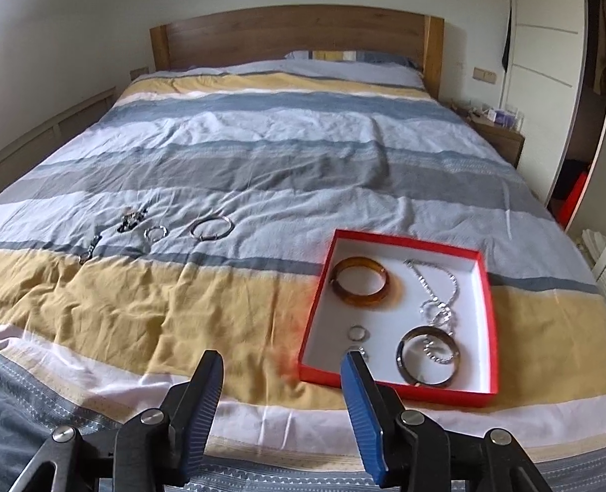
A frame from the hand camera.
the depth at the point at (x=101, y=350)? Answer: about 11.5 inches
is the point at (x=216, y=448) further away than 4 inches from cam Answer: yes
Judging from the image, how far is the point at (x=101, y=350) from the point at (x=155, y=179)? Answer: about 17.1 inches
